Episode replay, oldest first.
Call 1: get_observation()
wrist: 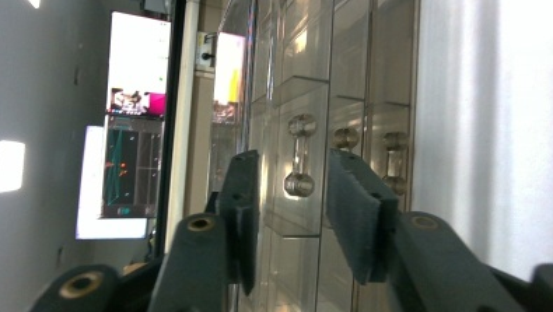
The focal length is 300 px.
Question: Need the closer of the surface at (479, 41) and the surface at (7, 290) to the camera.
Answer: the surface at (479, 41)

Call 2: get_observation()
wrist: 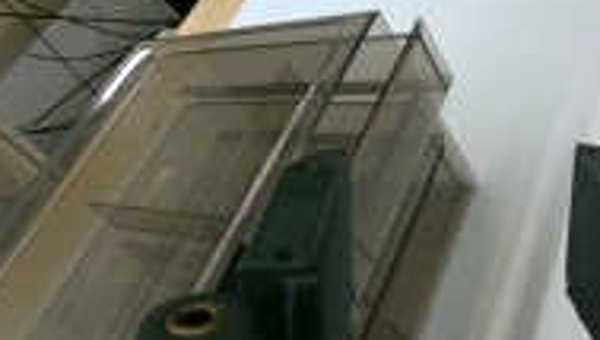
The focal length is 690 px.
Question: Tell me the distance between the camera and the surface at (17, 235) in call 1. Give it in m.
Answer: about 2.63 metres

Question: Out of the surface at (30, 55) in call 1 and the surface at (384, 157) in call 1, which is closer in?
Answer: the surface at (384, 157) in call 1

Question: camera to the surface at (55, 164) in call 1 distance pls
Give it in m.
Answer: about 3.10 metres

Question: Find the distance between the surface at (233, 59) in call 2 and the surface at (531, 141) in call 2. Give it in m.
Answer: about 0.14 metres

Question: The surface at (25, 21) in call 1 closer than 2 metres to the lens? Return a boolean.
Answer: false

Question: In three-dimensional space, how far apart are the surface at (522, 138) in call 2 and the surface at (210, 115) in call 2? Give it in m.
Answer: about 0.14 metres

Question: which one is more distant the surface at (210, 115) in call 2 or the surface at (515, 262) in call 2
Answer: the surface at (210, 115) in call 2

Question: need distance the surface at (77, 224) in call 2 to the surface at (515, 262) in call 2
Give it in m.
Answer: about 0.18 metres

